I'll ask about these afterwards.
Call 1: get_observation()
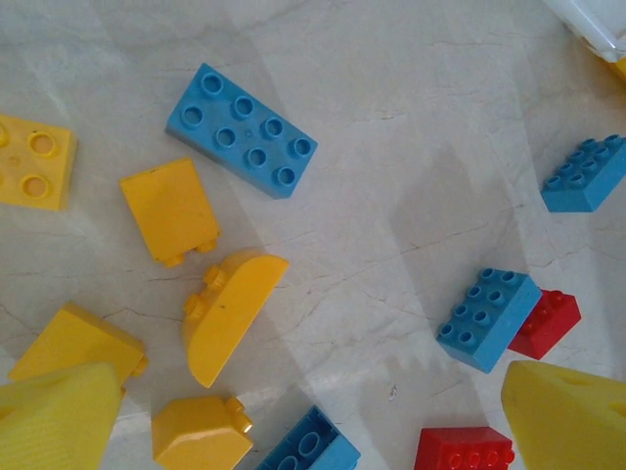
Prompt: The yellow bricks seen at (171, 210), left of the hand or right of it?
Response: For alignment with the yellow bricks seen at (171, 210), the direction of travel is left.

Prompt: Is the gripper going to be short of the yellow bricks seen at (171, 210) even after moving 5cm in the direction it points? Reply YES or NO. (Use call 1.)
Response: YES

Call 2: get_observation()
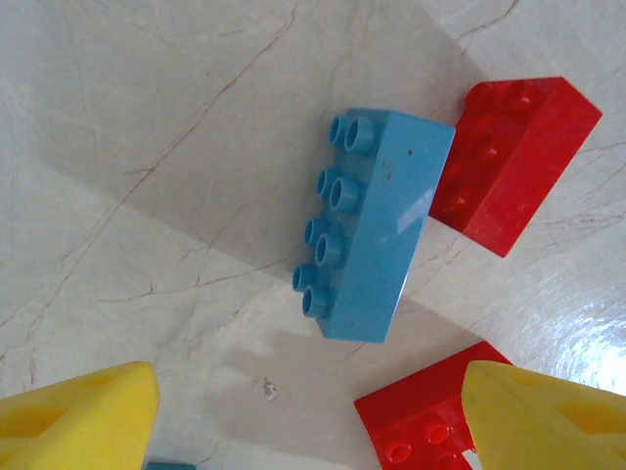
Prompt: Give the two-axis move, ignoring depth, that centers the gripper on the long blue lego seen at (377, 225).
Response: Depth aside, aligning with the long blue lego seen at (377, 225) needs a move of 1.7cm right and 3.1cm up.

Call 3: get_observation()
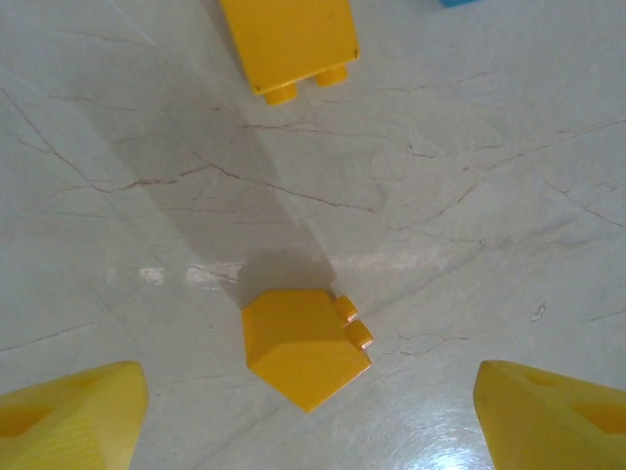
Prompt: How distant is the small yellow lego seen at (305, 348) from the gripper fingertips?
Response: The distance from the fingertips to the small yellow lego seen at (305, 348) is 2.6cm.

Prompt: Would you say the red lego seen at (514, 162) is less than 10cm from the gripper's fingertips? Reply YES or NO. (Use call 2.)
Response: YES

